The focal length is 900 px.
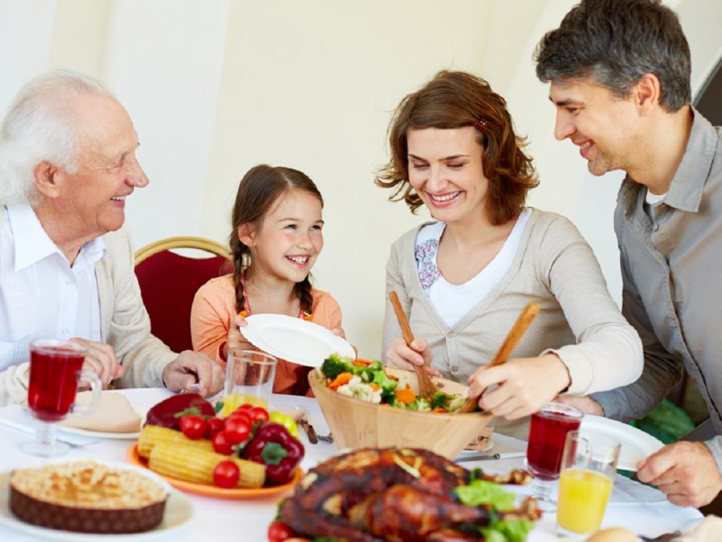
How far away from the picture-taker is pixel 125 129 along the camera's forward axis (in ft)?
7.13

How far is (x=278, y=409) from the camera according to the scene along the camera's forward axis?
2.00 metres

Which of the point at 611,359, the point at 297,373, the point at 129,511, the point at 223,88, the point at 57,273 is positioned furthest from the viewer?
the point at 223,88

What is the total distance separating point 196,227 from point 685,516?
7.96 ft

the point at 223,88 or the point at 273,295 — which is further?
the point at 223,88

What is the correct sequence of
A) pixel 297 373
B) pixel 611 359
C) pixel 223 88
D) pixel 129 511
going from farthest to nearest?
pixel 223 88, pixel 297 373, pixel 611 359, pixel 129 511

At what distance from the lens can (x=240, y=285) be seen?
9.32ft

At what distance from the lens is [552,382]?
1635 mm

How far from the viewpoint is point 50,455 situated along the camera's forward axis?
56.4 inches

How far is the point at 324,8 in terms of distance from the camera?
3.79 meters

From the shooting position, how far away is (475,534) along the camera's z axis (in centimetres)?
100

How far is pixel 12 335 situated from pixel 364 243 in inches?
85.1

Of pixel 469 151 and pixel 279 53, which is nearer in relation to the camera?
pixel 469 151

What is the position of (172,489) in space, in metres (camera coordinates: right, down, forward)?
(-0.26, 0.30, 1.23)

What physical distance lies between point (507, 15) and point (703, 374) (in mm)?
2429

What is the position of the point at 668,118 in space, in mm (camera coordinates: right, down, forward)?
(724, -359, 2105)

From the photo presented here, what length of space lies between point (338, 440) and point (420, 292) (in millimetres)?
999

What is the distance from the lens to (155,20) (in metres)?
3.47

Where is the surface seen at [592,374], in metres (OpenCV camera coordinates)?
(0.45, 0.20, 1.73)

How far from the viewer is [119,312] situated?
7.96 feet

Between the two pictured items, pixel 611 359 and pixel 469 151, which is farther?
pixel 469 151

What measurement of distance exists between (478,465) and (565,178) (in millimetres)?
2507

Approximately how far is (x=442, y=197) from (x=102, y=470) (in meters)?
1.40
